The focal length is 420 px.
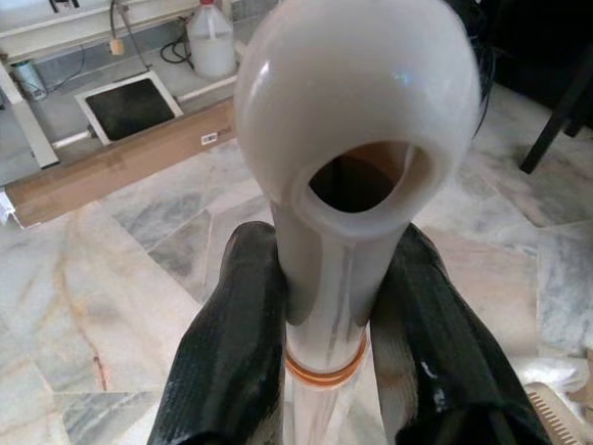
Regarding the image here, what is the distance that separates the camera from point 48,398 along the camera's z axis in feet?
2.51

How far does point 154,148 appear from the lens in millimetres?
1082

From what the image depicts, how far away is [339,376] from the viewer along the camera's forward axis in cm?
11.7

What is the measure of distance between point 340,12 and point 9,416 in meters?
0.94

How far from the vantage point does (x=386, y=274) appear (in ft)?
0.26

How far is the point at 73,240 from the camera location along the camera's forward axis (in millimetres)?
970

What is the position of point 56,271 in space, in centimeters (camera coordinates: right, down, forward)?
(-53.6, 11.0, 91.9)

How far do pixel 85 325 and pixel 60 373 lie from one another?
100mm

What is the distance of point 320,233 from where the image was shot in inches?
2.53

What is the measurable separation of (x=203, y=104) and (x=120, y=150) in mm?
316

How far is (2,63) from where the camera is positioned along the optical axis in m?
1.07

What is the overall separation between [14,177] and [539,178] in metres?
1.44

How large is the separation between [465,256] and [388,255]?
1.01 meters

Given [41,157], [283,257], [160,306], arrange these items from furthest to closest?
[41,157]
[160,306]
[283,257]

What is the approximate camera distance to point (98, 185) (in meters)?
1.03

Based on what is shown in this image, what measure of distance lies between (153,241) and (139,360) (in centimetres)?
28.3

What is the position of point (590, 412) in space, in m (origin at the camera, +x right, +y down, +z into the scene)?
(0.570, 0.369, 0.798)

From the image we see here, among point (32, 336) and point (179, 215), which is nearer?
point (32, 336)

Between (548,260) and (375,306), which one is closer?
(375,306)

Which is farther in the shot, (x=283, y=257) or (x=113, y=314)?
(x=113, y=314)

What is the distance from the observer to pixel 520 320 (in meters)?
0.91

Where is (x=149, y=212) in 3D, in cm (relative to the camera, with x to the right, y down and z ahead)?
(-36.6, -2.5, 103.4)

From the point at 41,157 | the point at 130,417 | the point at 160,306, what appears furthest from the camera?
the point at 41,157
